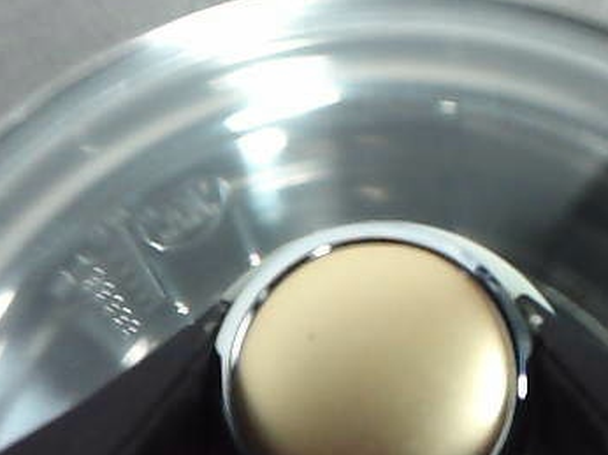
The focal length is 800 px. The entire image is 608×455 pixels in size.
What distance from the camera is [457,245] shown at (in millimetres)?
110

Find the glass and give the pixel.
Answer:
[327,118]

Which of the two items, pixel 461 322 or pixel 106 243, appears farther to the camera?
pixel 106 243

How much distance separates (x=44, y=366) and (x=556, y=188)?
0.398ft

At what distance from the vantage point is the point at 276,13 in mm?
196

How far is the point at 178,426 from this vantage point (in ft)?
0.359

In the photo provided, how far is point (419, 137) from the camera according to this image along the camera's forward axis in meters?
0.192

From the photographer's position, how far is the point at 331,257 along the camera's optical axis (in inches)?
4.33

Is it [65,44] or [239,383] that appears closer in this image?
[239,383]

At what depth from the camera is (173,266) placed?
19.1cm

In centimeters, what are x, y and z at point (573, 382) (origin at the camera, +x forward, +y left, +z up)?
(10.3, -3.5, -2.0)

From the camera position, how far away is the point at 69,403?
0.183 meters

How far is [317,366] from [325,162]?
97mm

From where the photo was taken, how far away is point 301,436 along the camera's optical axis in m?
0.102

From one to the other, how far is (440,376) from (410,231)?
0.068 feet

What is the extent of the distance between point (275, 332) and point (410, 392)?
0.76 inches

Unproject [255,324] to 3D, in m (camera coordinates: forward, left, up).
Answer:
(0.108, 0.006, -0.013)

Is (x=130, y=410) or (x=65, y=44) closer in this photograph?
(x=130, y=410)
